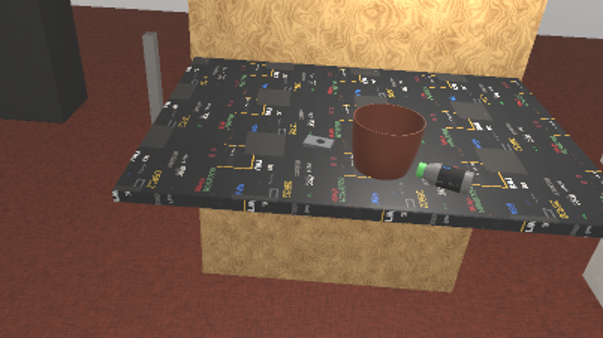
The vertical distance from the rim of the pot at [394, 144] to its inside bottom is 0.11 m.
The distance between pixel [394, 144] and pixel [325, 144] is 0.20 m.
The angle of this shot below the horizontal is 31°.
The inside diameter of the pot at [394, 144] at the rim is 0.14 m.
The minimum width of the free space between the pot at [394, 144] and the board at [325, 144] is 0.06 m.
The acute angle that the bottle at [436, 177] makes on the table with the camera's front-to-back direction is 67°.
